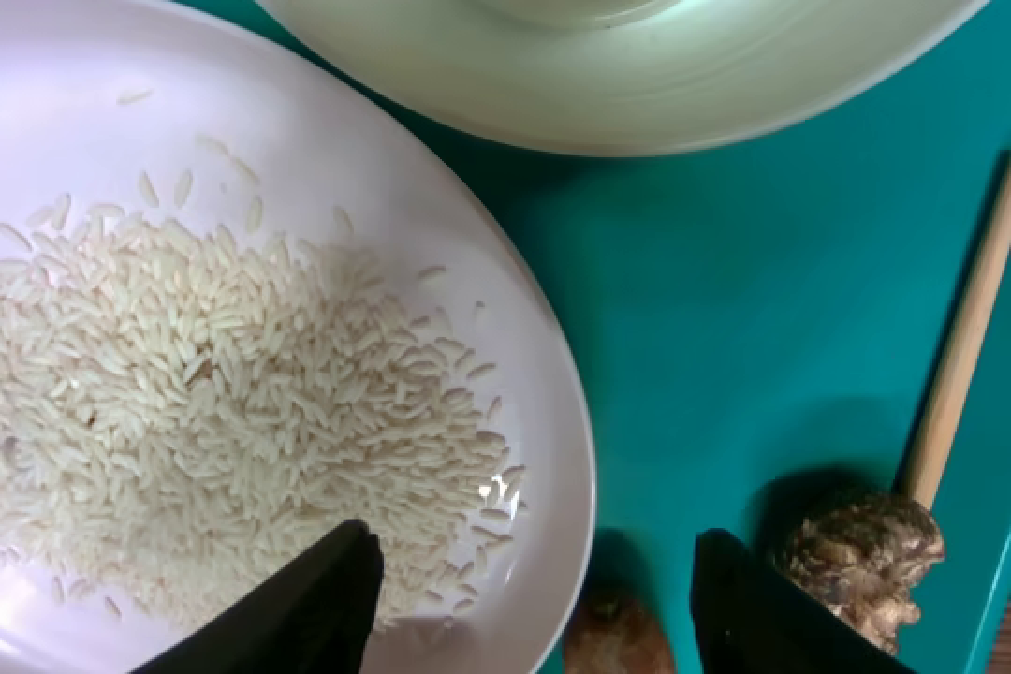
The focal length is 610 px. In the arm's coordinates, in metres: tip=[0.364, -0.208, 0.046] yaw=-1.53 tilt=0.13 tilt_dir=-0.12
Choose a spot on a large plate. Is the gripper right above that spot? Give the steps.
Large plate: at (45, 58)
Going straight down, the gripper lands at: (529, 428)
Error right in the picture ≈ -0.083 m
Error up in the picture ≈ 0.073 m
Picture right, in the arm's axes = (cos(yaw), sin(yaw)) = (cos(-1.53), sin(-1.53)) = (0.041, -0.999)
Picture up, in the arm's axes = (-sin(yaw), cos(yaw)) = (0.999, 0.041)
Move = error right × picture right + error up × picture up = -0.083 × (0.041, -0.999) + 0.073 × (0.999, 0.041) = (0.070, 0.086) m
New position = tip + move = (0.364, -0.208) + (0.070, 0.086) = (0.434, -0.122) m
Distance to move = √(0.070² + 0.086²) = 0.111 m
Lined up (within 0.02 m)? 0.111 ≥ 0.02, so no
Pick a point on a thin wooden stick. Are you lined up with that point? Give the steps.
Thin wooden stick: at (953, 377)
Going straight down, the gripper lands at: (529, 428)
Error right in the picture ≈ 0.097 m
Error up in the picture ≈ 0.011 m
Picture right, in the arm's axes = (cos(yaw), sin(yaw)) = (cos(-1.53), sin(-1.53)) = (0.041, -0.999)
Picture up, in the arm's axes = (-sin(yaw), cos(yaw)) = (0.999, 0.041)
Move = error right × picture right + error up × picture up = 0.097 × (0.041, -0.999) + 0.011 × (0.999, 0.041) = (0.015, -0.096) m
New position = tip + move = (0.364, -0.208) + (0.015, -0.096) = (0.379, -0.304) m
Distance to move = √(0.015² + (-0.096)²) = 0.097 m
Lined up (within 0.02 m)? 0.097 ≥ 0.02, so no
